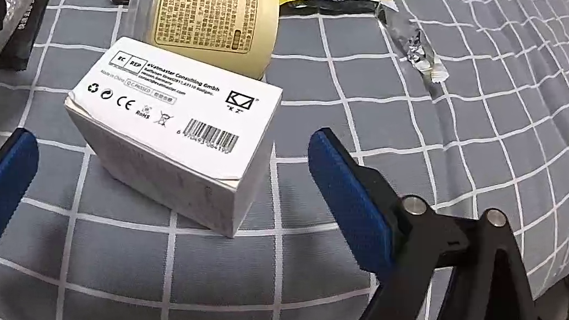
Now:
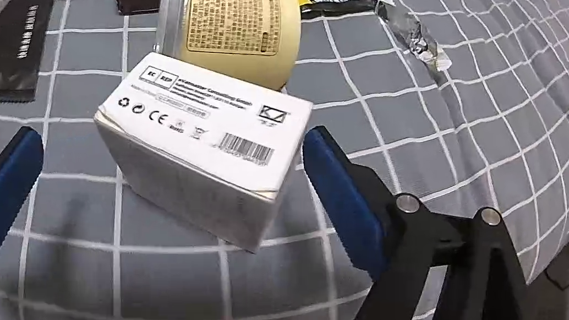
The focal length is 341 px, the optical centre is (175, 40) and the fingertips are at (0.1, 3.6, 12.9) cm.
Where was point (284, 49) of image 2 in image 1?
[257, 47]
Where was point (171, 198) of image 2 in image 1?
[143, 181]
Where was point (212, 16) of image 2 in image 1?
[182, 11]
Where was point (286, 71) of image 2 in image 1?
[262, 66]
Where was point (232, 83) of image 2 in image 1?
[202, 69]
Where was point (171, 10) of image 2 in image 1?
[143, 0]
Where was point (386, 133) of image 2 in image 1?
[363, 139]
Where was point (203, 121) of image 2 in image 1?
[169, 107]
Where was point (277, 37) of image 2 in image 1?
[250, 35]
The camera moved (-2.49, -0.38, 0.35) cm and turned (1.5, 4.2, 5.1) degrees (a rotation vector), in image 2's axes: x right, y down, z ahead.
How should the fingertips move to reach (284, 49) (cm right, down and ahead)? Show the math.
Same point in image 1: (257, 47)
Lens distortion: small
Without the rotation = (257, 47) rotated by (-1.5, -4.2, -5.1) degrees = (232, 50)
Shift in x = 232 - 284 = -52 px
Pixels from centre = 232 - 175 = 57 px
Depth = (focal length × move right - pixels from centre × move ahead) / shift = (341 × (-2.49) - 57 × 0.35) / (-52) = (-849.09 - 19.95) / (-52) = -869.04 / (-52) = 16.7 cm
Right of the camera ≈ 5.5 cm
Down from the camera ≈ 0.4 cm
Offset = (right, down, depth) - fingertips = (5.5, 0.4, 16.7) - (0.1, 3.6, 12.9) = (5.4, -3.2, 3.8) cm
Between the fingers? no
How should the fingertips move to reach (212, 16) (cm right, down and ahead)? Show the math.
Same point in image 1: (182, 11)
Lens distortion: small
Without the rotation = (182, 11) rotated by (-1.5, -4.2, -5.1) degrees = (155, 21)
Shift in x = 155 - 212 = -57 px
Pixels from centre = 155 - 175 = -20 px
Depth = (focal length × move right - pixels from centre × move ahead) / shift = (341 × (-2.49) - (-20) × 0.35) / (-57) = (-849.09 - (-7)) / (-57) = -842.09 / (-57) = 14.8 cm
Right of the camera = (x - centre x) × depth / focal length = (212 - 175) × 14.8 / 341 = 1.6 cm
Down from the camera = (y - centre y) × depth / focal length = (16 - 40) × 14.8 / 341 = -1.0 cm
Offset = (right, down, depth) - fingertips = (1.6, -1.0, 14.8) - (0.1, 3.6, 12.9) = (1.5, -4.6, 1.9) cm
Between the fingers? no
